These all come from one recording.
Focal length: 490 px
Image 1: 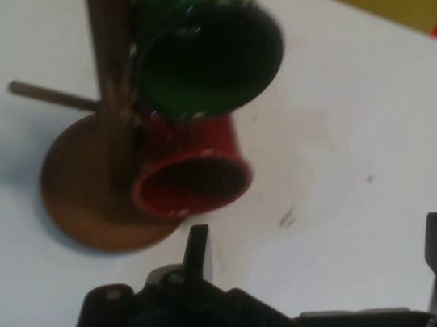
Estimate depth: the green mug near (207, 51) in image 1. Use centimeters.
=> about 32.2 cm
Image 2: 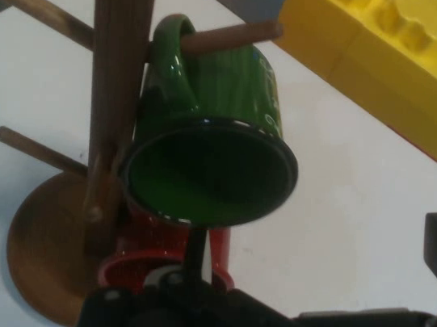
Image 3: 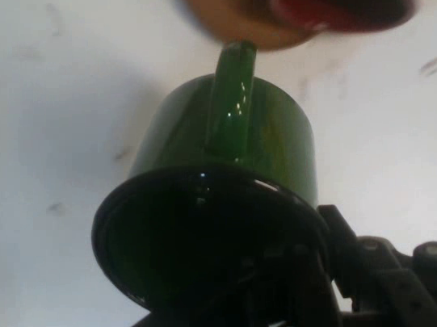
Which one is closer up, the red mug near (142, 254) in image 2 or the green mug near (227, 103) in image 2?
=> the green mug
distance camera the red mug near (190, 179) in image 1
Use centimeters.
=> about 44.6 cm
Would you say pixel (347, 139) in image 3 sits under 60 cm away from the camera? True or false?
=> true
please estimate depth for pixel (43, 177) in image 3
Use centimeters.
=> about 41.7 cm
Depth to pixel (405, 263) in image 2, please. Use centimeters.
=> about 50.7 cm
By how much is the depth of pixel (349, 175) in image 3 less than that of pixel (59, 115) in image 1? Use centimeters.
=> 10.1 cm
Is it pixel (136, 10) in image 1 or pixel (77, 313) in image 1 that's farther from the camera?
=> pixel (77, 313) in image 1
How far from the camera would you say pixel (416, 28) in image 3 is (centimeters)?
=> about 40.2 cm
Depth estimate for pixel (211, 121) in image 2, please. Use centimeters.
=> about 21.7 cm
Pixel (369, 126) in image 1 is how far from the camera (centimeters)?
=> about 54.8 cm
